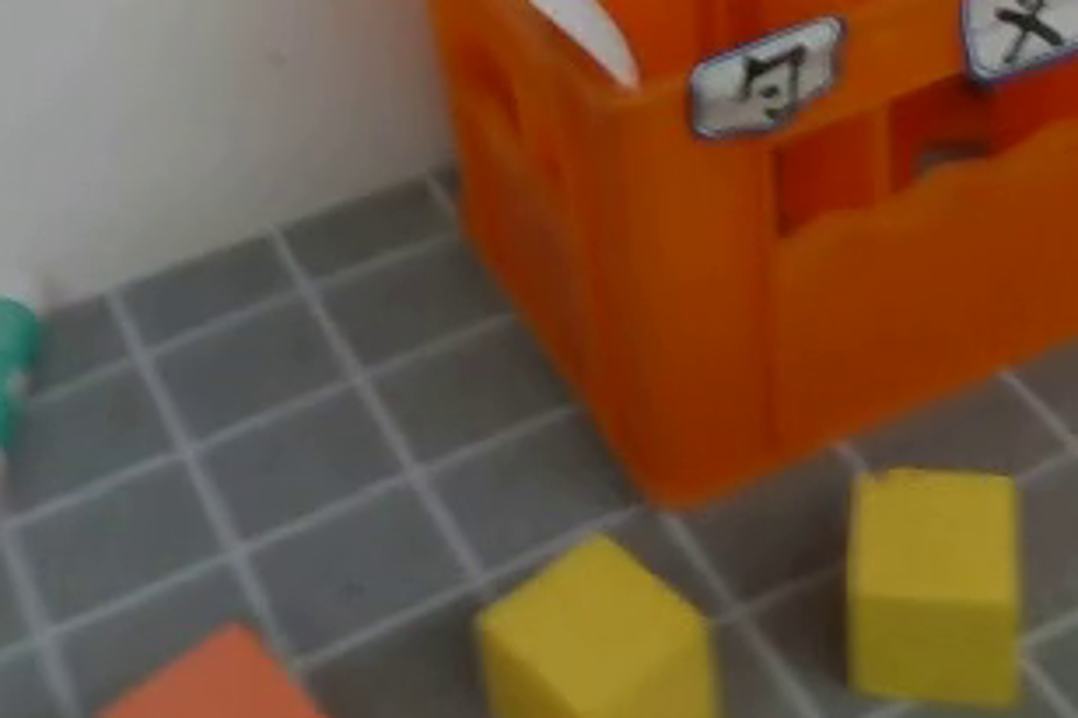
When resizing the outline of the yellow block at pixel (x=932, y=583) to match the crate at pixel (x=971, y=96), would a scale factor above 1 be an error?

No

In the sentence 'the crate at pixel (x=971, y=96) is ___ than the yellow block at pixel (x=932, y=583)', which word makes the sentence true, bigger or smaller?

Bigger

